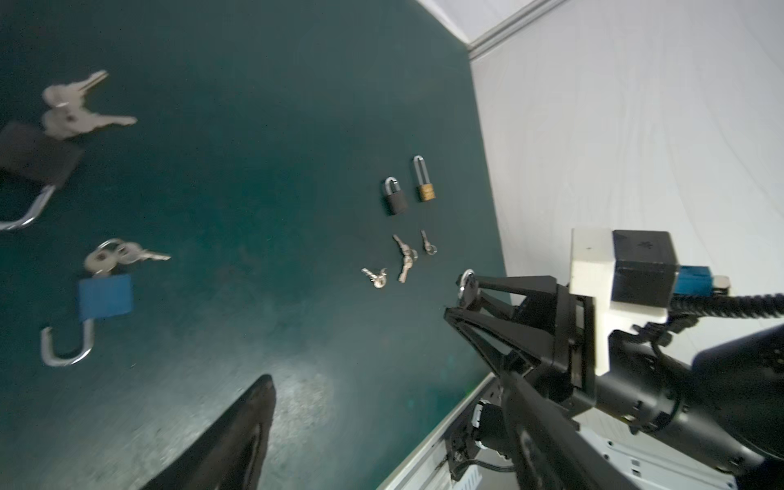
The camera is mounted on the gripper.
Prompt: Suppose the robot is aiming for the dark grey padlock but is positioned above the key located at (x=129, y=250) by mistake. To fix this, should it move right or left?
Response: right

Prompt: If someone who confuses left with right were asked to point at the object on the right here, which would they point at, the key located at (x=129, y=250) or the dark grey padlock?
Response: the key

